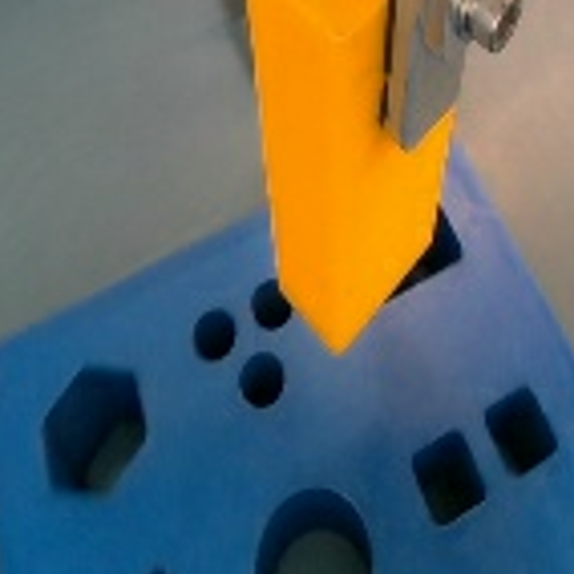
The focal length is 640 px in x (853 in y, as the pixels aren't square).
Is it the case that pixel 159,167 lies farther from the camera than pixel 365,305?
Yes
So how far away from us is pixel 196,220 in this picture? (Unit: cm)
36.1
Find the depth of pixel 62,252. (Unit: cm)
36.0
